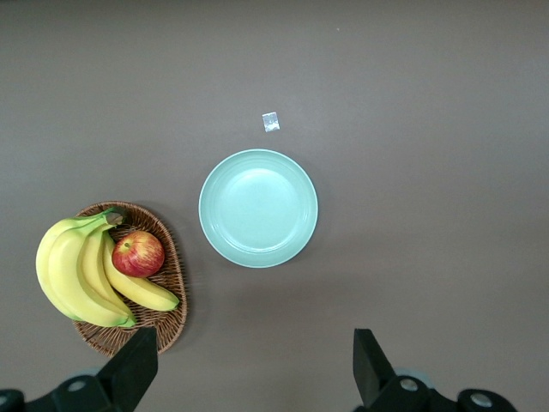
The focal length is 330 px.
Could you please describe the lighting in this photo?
Soft and fairly even, with faint shadows.
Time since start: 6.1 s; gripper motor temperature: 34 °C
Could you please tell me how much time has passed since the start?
The time since the start is 6.1 s.
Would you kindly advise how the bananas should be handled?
Please lift them gently with a light grip so that they don't bruise.
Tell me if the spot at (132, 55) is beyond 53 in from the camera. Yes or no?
no
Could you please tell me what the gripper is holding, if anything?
Nothing; it is empty.
